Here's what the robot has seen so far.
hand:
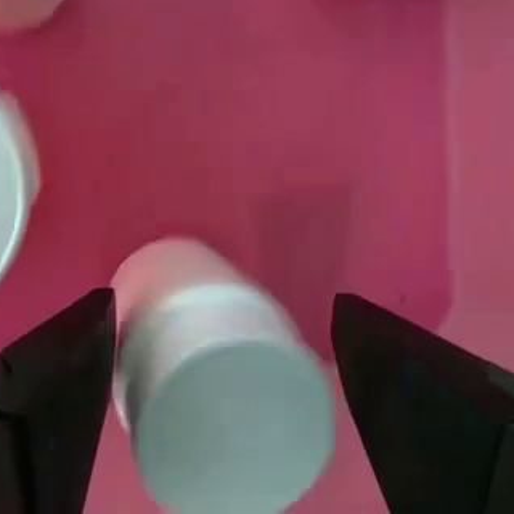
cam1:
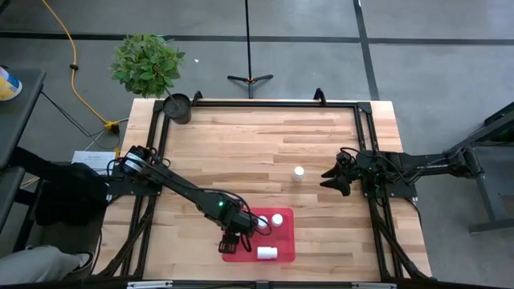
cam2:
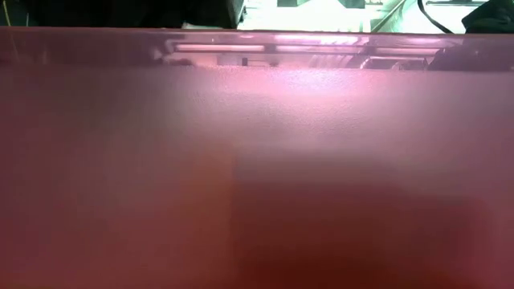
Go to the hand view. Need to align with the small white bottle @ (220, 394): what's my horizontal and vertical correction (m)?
Left: 0.004 metres, down: 0.001 metres

